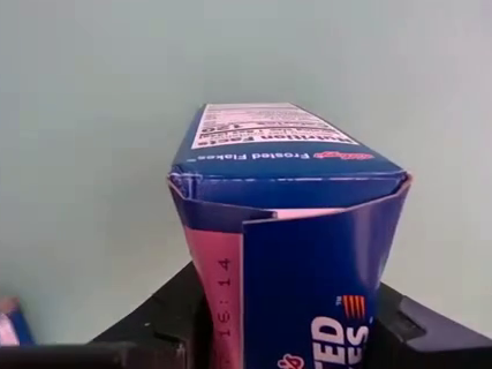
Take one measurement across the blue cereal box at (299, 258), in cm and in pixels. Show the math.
Physical span ≈ 3.4 cm
Opposite edges: (192, 258), (386, 258)
Apparent span = 386 - 192 = 194 px
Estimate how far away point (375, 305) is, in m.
0.07
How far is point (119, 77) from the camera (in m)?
0.19
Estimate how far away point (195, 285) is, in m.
0.08
